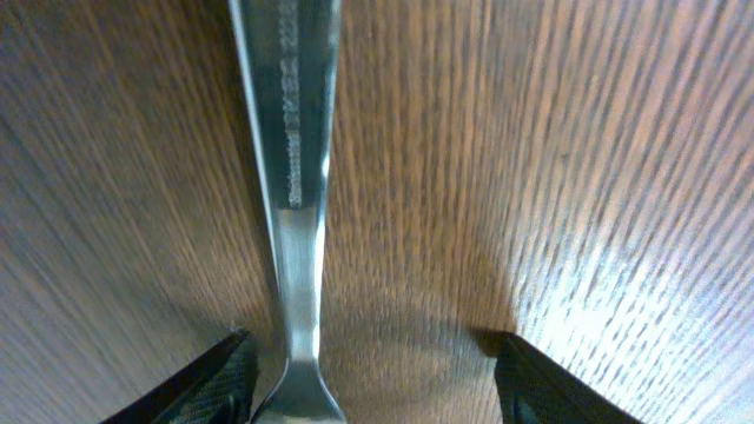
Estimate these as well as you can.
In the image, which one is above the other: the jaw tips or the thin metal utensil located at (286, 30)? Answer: the thin metal utensil located at (286, 30)
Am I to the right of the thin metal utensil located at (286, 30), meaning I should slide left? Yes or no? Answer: yes
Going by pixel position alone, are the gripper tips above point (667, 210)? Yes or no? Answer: no
